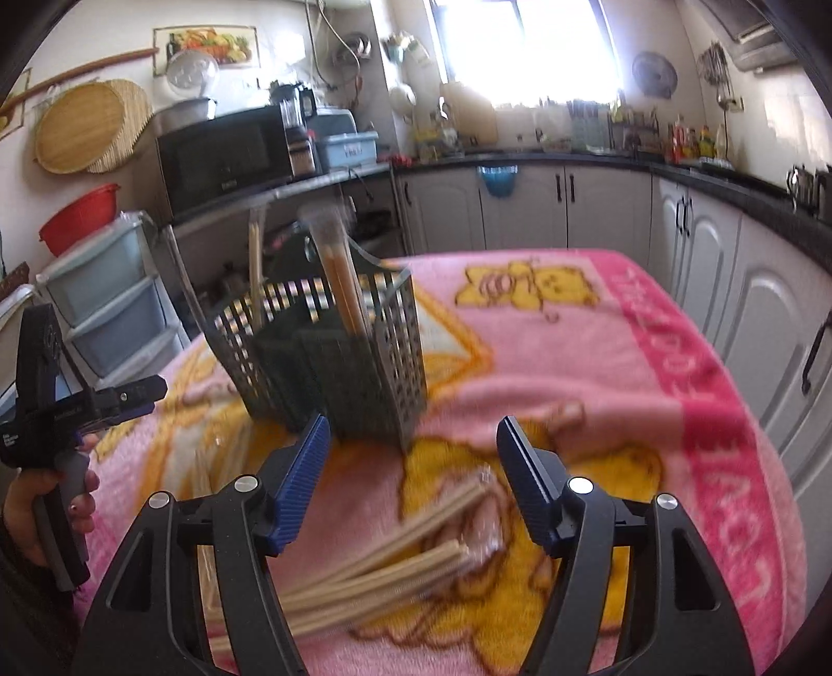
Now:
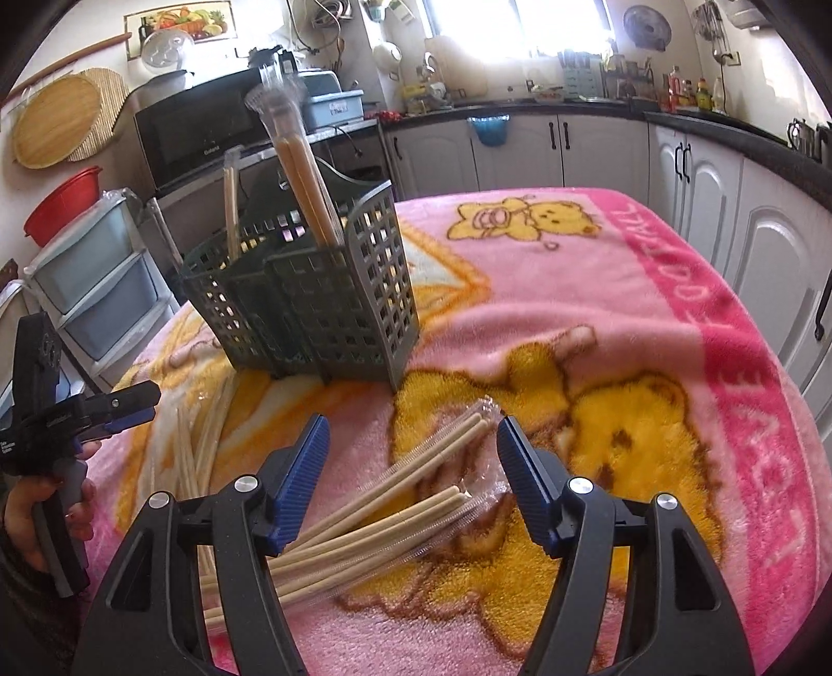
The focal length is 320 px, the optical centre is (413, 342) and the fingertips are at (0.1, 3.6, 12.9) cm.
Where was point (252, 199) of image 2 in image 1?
[278, 263]
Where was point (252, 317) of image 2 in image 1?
[275, 378]
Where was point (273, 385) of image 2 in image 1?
[289, 437]
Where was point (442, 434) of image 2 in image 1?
[445, 497]
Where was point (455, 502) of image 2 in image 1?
[455, 555]
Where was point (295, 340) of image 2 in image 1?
[315, 403]
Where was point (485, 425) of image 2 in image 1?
[482, 491]
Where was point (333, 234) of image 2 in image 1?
[361, 325]
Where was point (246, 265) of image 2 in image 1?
[273, 331]
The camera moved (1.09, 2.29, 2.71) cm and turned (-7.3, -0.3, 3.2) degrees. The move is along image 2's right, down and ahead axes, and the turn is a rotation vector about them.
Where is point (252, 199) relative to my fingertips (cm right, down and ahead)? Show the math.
Match in image 1: (278, 263)
Lens distortion: too large to triangulate
Depth: about 22.6 cm
Right of the camera: about -13.5 cm
Down from the camera: about -12.0 cm
From the fingertips = (right, down, depth) - fingertips = (-13.5, -12.0, 22.6) - (0.1, 3.6, 12.9) = (-13.6, -15.6, 9.7) cm
Would closing now pinch that exact spot? no
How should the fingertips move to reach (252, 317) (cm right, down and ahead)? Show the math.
Match in image 1: (275, 378)
Lens distortion: too large to triangulate
Depth: about 21.7 cm
Right of the camera: about -11.9 cm
Down from the camera: about -1.8 cm
From the fingertips = (right, down, depth) - fingertips = (-11.9, -1.8, 21.7) - (0.1, 3.6, 12.9) = (-12.0, -5.4, 8.8) cm
Would closing now pinch that exact spot? no
